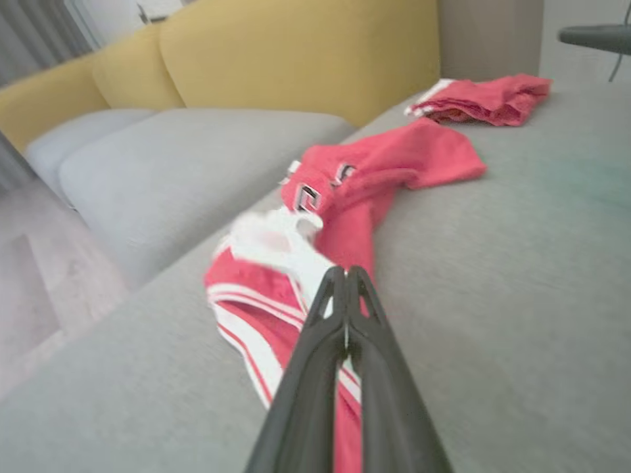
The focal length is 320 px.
Operator: For this image, is point (560, 119) less than 33 inches away from the camera? Format: JSON
Robot: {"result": true}
Operator: In this picture, how far from the camera is point (426, 38)? In inches, please. Format: JSON
Robot: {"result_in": 31.4}
Operator: Which is the far one, point (248, 285) or point (204, 251)? Format: JSON
Robot: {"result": "point (204, 251)"}
Operator: Guess how far point (61, 56) is from the lens. In inches, please. Format: JSON
Robot: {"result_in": 111.0}
